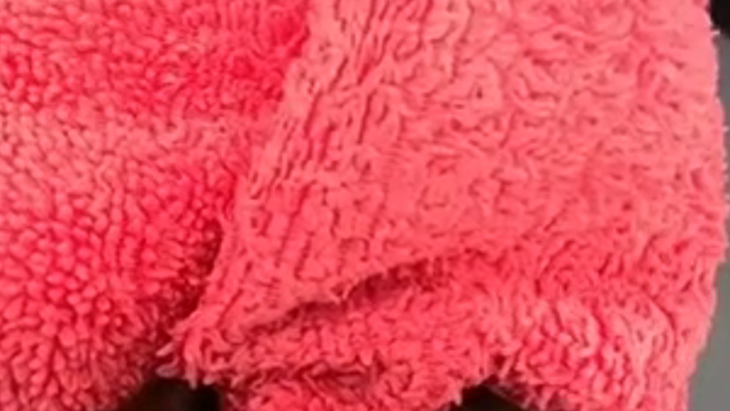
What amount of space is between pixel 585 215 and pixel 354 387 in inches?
1.32

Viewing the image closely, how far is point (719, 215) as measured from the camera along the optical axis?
102 mm

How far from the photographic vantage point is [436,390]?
0.297ft

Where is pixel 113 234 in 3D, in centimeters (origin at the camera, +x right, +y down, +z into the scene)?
(-3.0, 0.3, 8.9)

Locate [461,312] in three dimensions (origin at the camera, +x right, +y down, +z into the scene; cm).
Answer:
(1.1, 1.2, 9.2)

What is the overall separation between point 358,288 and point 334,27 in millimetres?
29

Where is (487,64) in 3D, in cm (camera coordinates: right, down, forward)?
(1.3, -1.5, 9.3)

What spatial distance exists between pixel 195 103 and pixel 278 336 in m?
0.031

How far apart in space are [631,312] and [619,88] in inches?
1.03

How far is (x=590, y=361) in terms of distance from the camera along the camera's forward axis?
0.094 meters

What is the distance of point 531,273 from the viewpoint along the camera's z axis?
0.096m

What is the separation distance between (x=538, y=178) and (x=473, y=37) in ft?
0.057

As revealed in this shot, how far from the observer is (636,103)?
99 millimetres

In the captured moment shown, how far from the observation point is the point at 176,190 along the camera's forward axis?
0.092 metres

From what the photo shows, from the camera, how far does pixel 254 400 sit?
0.290 ft

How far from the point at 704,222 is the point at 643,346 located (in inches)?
0.65

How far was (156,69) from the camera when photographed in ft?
0.316

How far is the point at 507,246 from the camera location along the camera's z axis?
9.5cm
